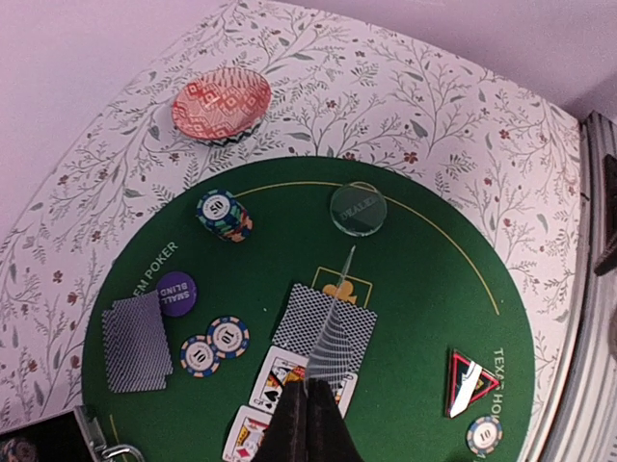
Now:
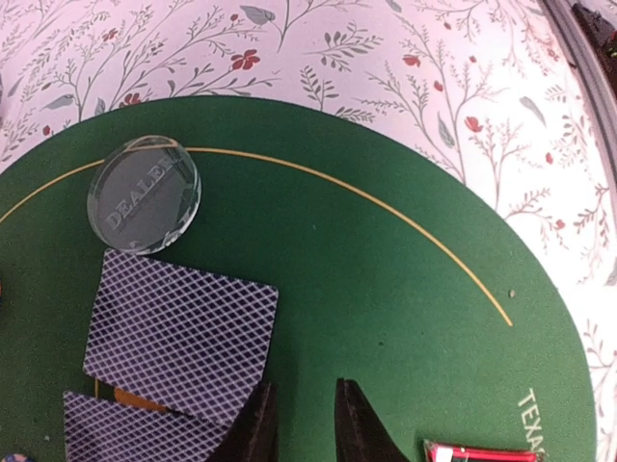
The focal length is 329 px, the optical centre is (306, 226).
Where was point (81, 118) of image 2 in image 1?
[317, 154]
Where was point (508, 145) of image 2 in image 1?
[521, 237]
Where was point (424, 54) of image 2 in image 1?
[495, 179]
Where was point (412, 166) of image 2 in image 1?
[473, 234]
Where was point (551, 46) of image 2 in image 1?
[573, 185]
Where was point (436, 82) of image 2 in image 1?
[496, 196]
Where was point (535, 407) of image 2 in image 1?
[502, 358]
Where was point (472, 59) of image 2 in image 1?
[519, 187]
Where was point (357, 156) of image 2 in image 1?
[451, 223]
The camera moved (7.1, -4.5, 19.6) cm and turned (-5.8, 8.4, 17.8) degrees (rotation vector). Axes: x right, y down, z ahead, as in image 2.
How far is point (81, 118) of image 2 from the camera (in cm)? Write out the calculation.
Match in image 1: (317, 154)
Lens distortion: too large to triangulate
Depth by eye ~ 16.9 cm
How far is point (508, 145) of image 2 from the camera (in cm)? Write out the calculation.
Match in image 1: (521, 237)
Lens distortion: too large to triangulate
Depth by eye ~ 16.5 cm
